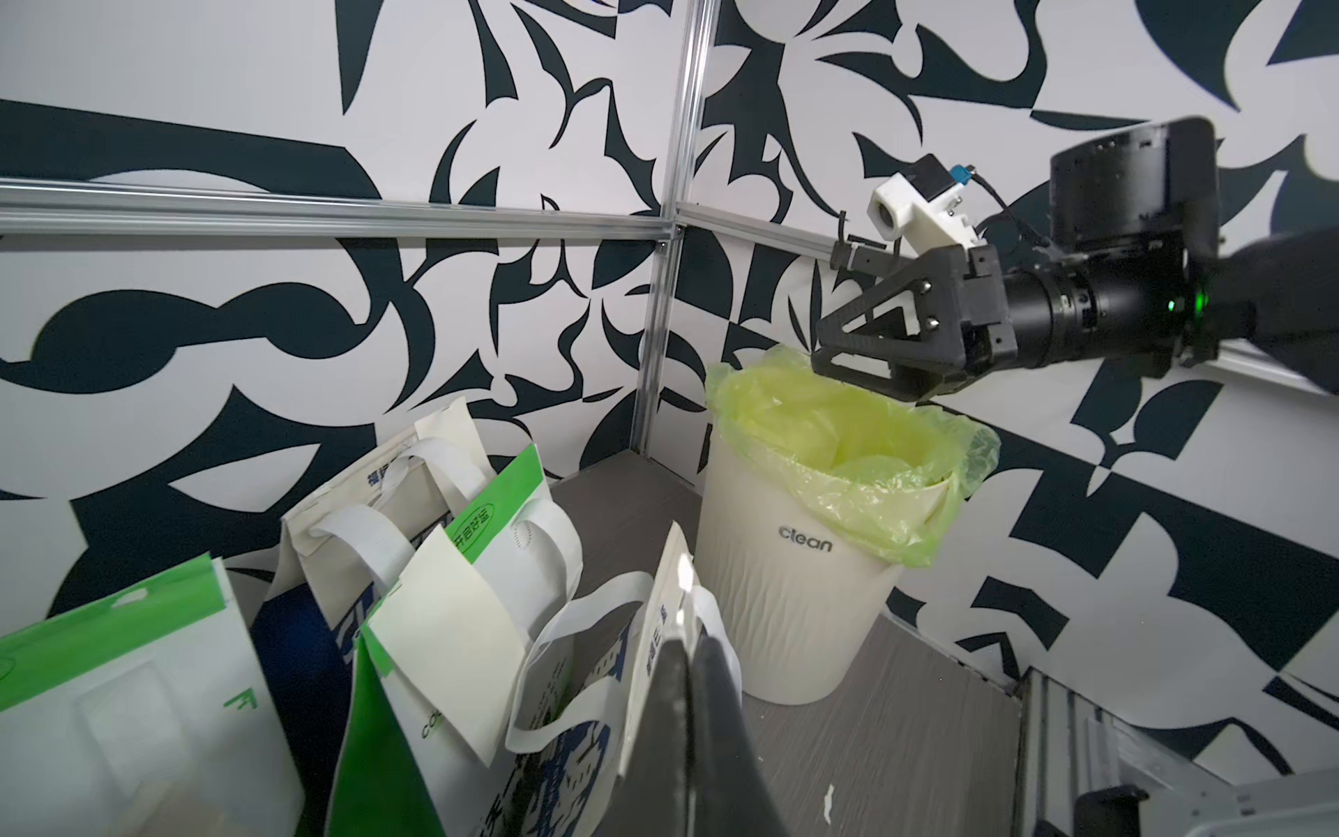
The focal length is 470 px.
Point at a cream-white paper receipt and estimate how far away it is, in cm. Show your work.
Position in the image: (443, 629)
Edge pixels: (414, 686), (506, 611)
Apparent span = √((506 - 414)² + (686 - 611)²) = 119 px
True span ≈ 7.2 cm
Distance from the camera = focal length × true span / apparent span = 470 × 7.2 / 119 = 28.4 cm
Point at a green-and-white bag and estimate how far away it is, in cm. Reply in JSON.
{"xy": [429, 774], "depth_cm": 27.8}
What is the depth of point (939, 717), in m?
0.56
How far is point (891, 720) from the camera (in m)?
0.55
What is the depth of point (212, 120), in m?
0.37
